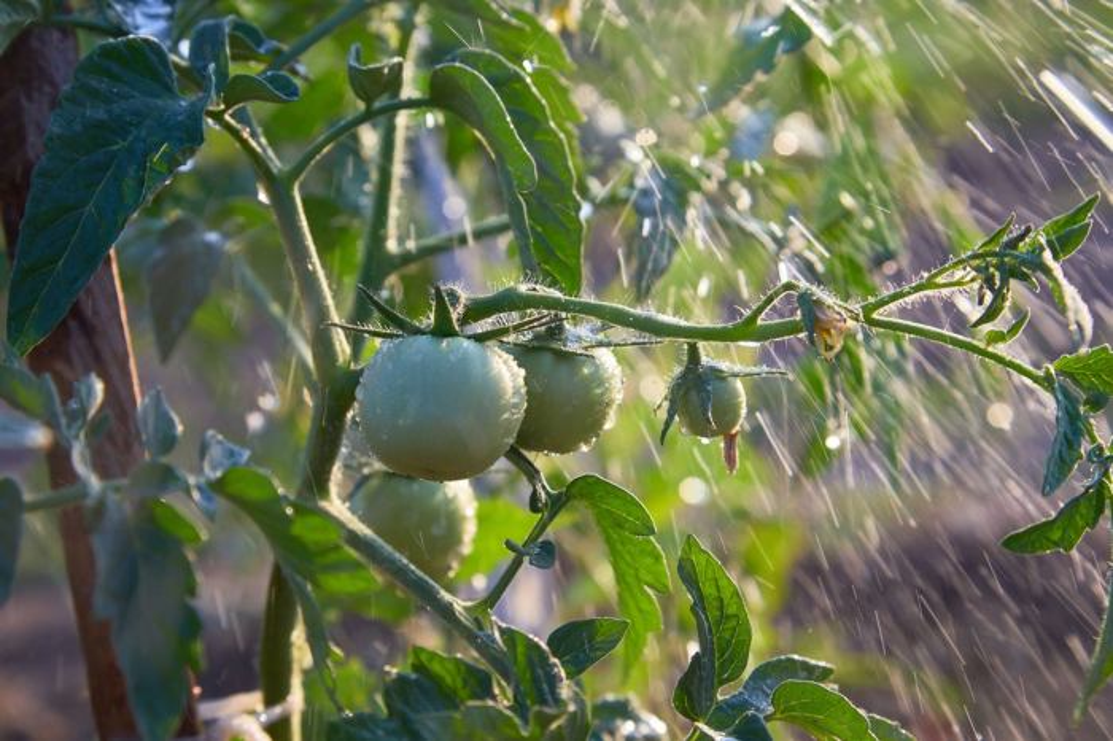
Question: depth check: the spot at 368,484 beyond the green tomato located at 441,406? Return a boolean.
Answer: True

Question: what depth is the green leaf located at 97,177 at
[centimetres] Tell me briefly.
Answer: 62.1 centimeters or so.

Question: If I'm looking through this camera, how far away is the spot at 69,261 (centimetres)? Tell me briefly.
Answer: Looks like 61.6 centimeters.

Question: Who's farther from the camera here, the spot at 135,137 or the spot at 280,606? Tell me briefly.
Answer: It's the spot at 280,606.

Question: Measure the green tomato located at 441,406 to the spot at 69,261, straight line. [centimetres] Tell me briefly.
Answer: Best guess: 11.7 centimeters.

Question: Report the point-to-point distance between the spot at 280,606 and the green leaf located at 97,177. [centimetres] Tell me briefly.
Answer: About 17.9 centimeters.

